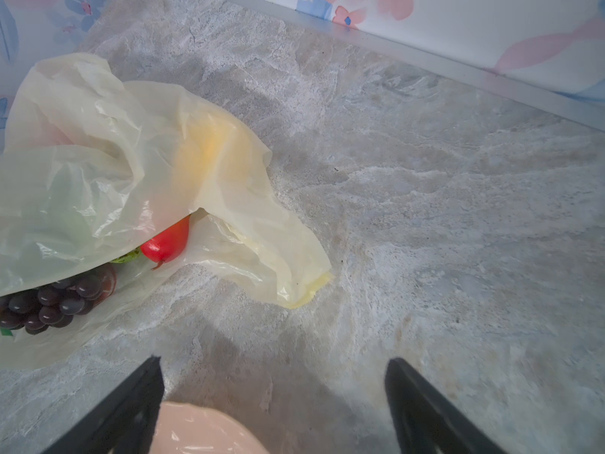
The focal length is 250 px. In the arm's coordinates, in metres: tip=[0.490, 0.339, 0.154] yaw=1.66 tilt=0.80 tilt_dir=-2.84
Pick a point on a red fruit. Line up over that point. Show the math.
Red fruit: at (164, 246)
Where the gripper would land: (312, 340)
Error right in the image: about -0.130 m
Error up in the image: about 0.074 m
Image right, in the arm's axes = (cos(yaw), sin(yaw)) = (cos(1.66), sin(1.66)) = (-0.089, 0.996)
Image up, in the arm's axes = (-sin(yaw), cos(yaw)) = (-0.996, -0.089)
Move = error right * image right + error up * image up = -0.130 * (-0.089, 0.996) + 0.074 * (-0.996, -0.089) = (-0.062, -0.136) m
New position = tip + move = (0.490, 0.339) + (-0.062, -0.136) = (0.428, 0.203) m
Distance to move = sqrt((-0.062)^2 + (-0.136)^2) = 0.149 m
Lined up before the move (within 0.02 m)? 0.149 >= 0.02, so no
